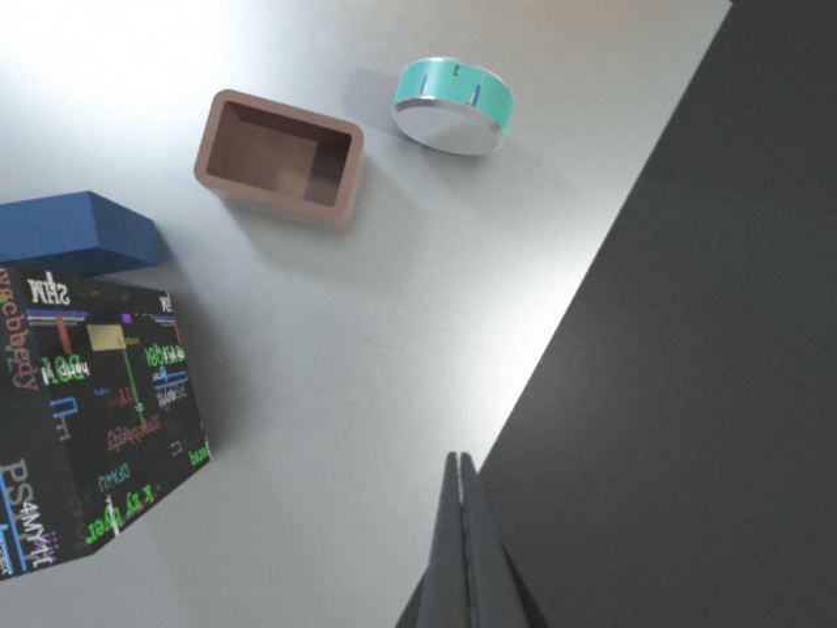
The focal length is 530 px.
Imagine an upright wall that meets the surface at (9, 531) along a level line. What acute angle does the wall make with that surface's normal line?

roughly 0 degrees

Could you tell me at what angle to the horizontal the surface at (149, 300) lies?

roughly 90 degrees

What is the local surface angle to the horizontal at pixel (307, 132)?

roughly 89 degrees

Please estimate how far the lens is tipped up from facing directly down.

roughly 4 degrees

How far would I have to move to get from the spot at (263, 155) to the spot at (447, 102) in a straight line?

roughly 15.4 centimeters

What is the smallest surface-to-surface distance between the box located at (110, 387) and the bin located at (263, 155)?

roughly 8.2 centimeters

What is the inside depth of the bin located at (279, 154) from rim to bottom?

roughly 3.9 centimeters

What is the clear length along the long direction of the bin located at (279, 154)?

roughly 9.2 centimeters

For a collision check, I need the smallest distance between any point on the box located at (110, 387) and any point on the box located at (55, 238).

roughly 2.1 centimeters

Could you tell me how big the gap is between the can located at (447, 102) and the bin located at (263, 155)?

roughly 2.7 centimeters

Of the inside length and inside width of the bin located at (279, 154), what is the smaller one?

roughly 5.4 centimeters

